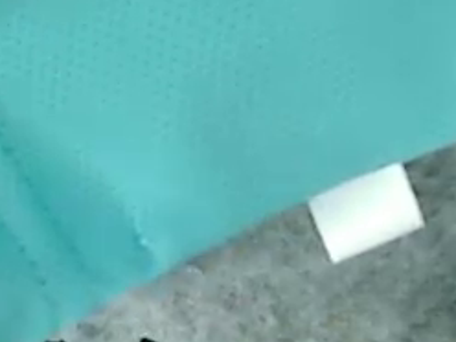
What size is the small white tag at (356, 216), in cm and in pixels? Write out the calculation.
Physical size ≈ 1.5 cm
Opposite edges: (318, 232), (414, 193)
Apparent size = √((414 − 318)² + (232 − 193)²) = 104 px
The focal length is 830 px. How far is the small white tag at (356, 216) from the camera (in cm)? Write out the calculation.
Distance from the camera = focal length × physical size / apparent size = 830 × 1.5 / 104 = 12.0 cm
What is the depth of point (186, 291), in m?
0.134
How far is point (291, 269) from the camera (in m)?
0.133
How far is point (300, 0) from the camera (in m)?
0.110
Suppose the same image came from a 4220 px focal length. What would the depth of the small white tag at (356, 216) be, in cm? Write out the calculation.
Distance from the camera = focal length × physical size / apparent size = 4220 × 1.5 / 104 = 60.9 cm
